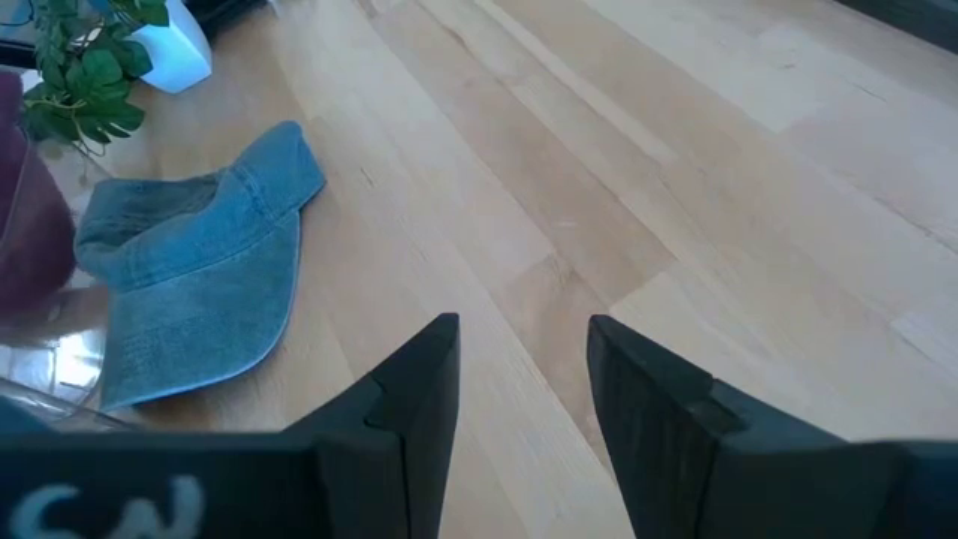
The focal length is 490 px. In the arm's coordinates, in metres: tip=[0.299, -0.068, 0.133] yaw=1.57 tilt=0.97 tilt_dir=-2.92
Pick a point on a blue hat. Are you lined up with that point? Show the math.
Blue hat: pixel (196, 261)
Going straight down, the gripper lands at: (593, 475)
Gap right in the image: about -0.231 m
Gap up in the image: about 0.132 m
Image right, in the arm's axes = (cos(yaw), sin(yaw)) = (cos(1.57), sin(1.57)) = (0.001, 1.000)
Image up, in the arm's axes = (-sin(yaw), cos(yaw)) = (-1.000, 0.001)
Move = gap right * image right + gap up * image up = -0.231 * (0.001, 1.000) + 0.132 * (-1.000, 0.001) = (-0.132, -0.231) m
Goal = tip + move = (0.299, -0.068) + (-0.132, -0.231) = (0.167, -0.299) m
Distance to move = sqrt((-0.132)^2 + (-0.231)^2) = 0.266 m
Lined up (within 0.02 m)? 0.266 >= 0.02, so no
